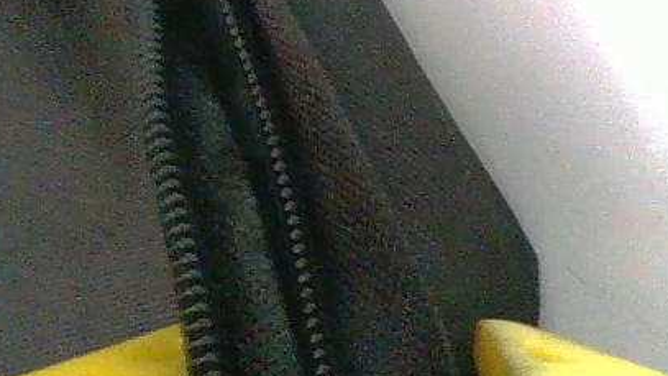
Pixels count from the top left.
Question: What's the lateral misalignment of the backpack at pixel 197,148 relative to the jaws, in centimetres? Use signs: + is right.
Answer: -2.0

